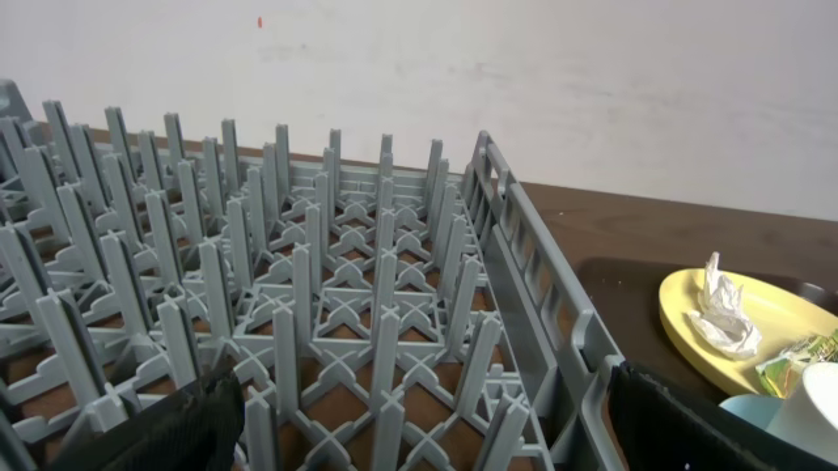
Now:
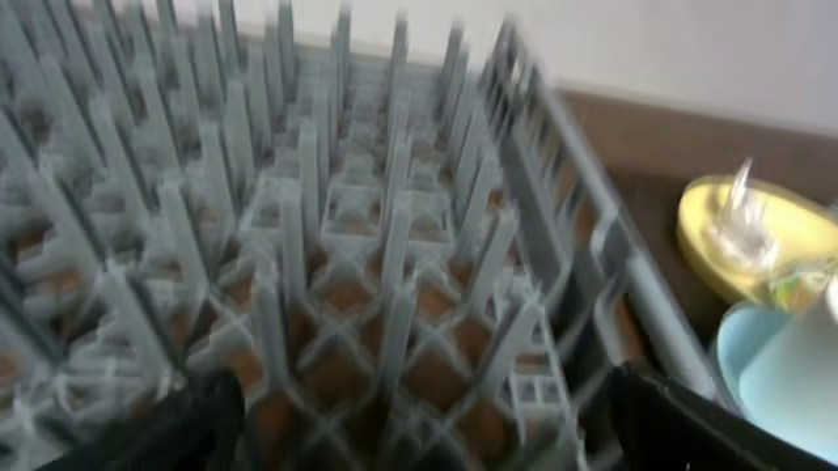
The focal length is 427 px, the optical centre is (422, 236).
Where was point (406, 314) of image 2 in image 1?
[396, 421]
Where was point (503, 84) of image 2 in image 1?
[483, 186]
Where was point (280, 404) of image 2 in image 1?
out of view
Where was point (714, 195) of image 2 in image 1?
[691, 279]
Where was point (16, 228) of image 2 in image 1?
[12, 347]
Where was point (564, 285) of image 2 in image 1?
[553, 381]
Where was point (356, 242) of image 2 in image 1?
[348, 346]
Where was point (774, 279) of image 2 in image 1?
[761, 361]
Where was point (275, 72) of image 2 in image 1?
[272, 185]
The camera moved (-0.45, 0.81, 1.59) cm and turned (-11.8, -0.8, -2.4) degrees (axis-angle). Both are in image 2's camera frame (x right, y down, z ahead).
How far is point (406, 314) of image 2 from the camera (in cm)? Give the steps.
Match in image 1: (396, 421)
Lens distortion: small
Without the rotation = (396, 421) rotated by (11.8, 0.8, 2.4) degrees = (398, 323)
Disparity in y = 323 - 314 = 9 px, too small to triangulate
Depth by eye ≈ 17.7 cm
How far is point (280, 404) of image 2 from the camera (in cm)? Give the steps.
Match in image 1: out of view, so can't triangulate
Depth by eye ≈ 21.7 cm
